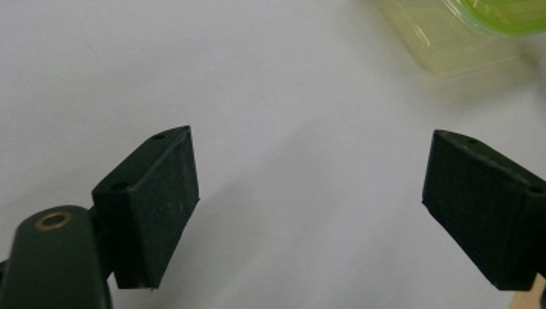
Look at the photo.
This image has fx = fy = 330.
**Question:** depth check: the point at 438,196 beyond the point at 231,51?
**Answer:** no

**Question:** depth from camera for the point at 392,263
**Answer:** 144 millimeters

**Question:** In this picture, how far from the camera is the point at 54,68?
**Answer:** 142 millimeters

